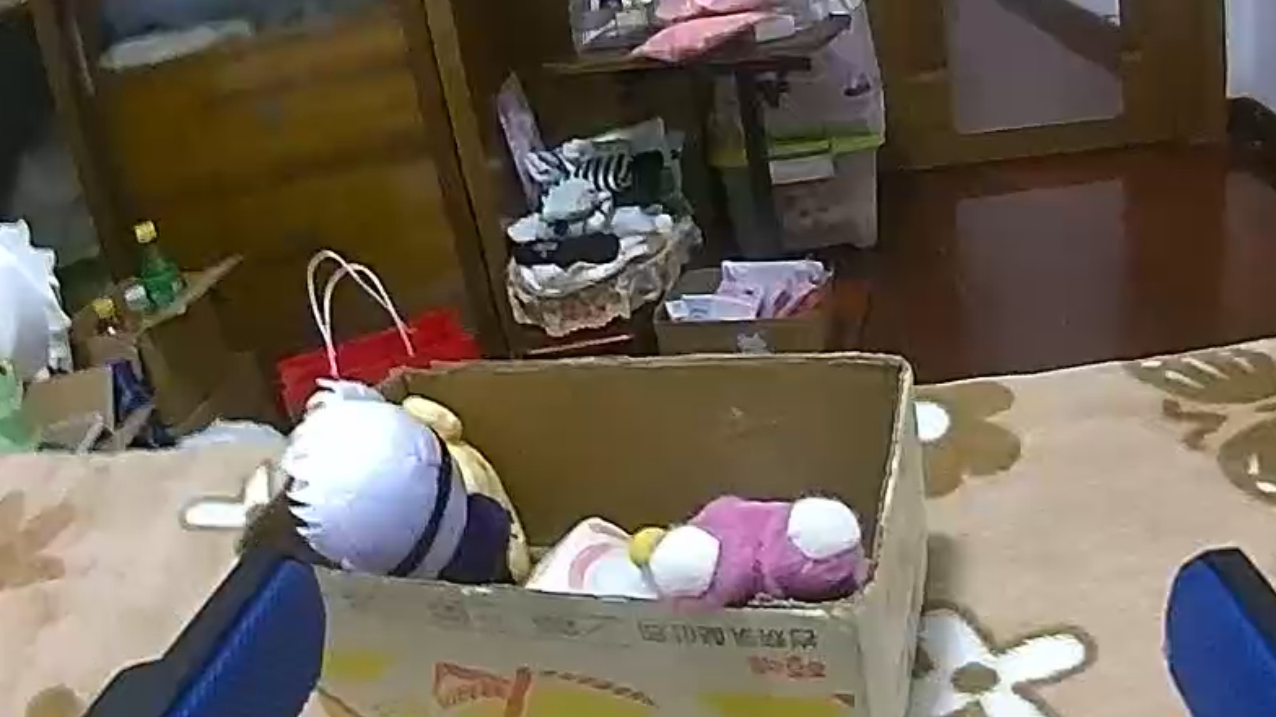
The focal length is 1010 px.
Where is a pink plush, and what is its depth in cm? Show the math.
Location: (736, 555)
Edge pixels: (649, 557), (861, 542)
Size in pixels = √((861 − 649)² + (557 − 542)²) = 213 px
True size ≈ 6.1 cm
Distance = focal length × true size ÷ size in pixels = 1010 × 6.1 ÷ 213 = 28.9 cm
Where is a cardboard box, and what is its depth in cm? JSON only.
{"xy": [782, 709], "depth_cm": 30.4}
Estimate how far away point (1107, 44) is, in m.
2.097
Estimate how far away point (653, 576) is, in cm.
28.1
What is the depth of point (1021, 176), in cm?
212.6
